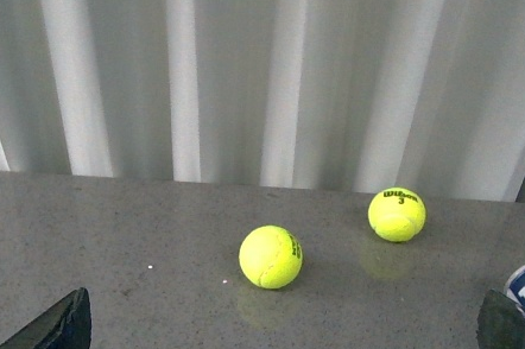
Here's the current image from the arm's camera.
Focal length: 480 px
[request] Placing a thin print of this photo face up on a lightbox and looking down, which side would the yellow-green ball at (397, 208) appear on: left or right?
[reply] right
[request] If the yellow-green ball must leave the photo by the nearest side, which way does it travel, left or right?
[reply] right
